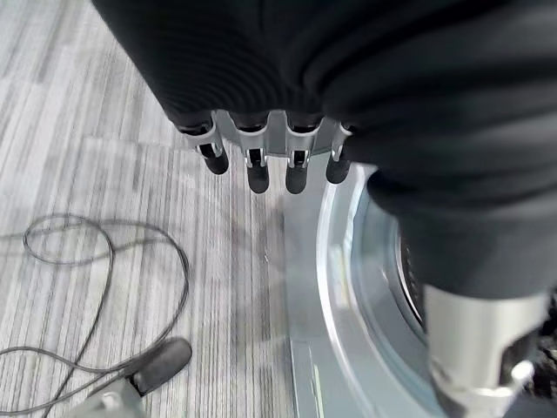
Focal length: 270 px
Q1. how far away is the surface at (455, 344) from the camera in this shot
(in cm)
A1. Its depth is about 8cm.

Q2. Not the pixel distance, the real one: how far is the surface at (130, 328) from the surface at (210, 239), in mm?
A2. About 226mm, straight-line.

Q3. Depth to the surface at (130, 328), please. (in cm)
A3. I'd say 52cm.

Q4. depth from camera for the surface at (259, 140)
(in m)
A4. Close to 0.15m.

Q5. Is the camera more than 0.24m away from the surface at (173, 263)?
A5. Yes

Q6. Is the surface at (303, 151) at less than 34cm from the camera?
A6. Yes

